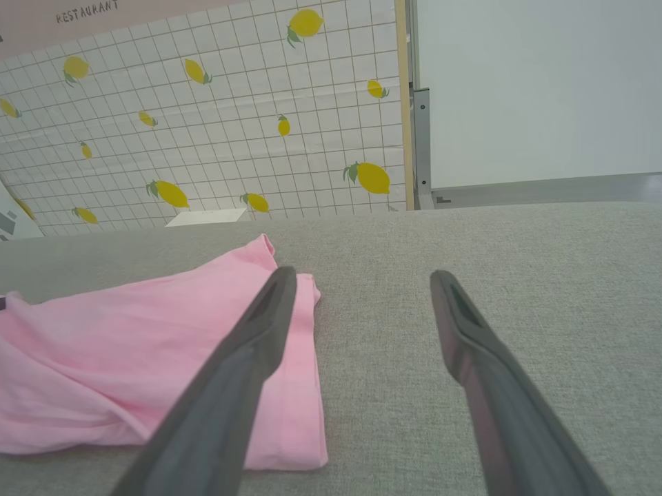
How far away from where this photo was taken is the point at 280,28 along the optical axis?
2.352 ft

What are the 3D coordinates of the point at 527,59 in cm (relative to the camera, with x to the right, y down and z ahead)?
(46.6, -44.8, 76.8)

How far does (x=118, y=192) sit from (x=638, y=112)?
1.44 meters

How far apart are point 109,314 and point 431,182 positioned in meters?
0.92

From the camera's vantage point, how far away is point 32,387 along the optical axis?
0.20 meters

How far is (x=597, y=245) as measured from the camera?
275 millimetres

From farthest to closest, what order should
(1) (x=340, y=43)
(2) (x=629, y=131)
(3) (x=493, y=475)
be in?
1. (2) (x=629, y=131)
2. (1) (x=340, y=43)
3. (3) (x=493, y=475)

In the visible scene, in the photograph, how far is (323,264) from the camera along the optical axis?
0.31m

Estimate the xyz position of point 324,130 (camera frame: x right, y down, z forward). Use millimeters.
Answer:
(-13, -284, 822)

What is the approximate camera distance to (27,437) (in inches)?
7.38

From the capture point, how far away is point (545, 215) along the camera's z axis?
1.086 ft

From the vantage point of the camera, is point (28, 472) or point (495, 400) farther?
point (28, 472)

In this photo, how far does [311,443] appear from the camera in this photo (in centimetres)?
16.5

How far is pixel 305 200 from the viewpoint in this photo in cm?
94.2

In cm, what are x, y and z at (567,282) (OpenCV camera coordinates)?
(17.7, 2.6, 24.3)

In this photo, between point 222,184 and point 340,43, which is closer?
point 340,43

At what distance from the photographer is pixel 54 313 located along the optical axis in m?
0.23

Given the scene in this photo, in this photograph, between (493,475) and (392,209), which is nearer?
(493,475)

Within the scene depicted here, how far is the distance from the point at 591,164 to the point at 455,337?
1.08 metres

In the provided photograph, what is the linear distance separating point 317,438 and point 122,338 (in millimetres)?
133

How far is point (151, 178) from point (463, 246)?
959 millimetres

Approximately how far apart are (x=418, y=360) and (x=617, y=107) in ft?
3.20

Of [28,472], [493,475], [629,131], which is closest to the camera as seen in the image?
[493,475]
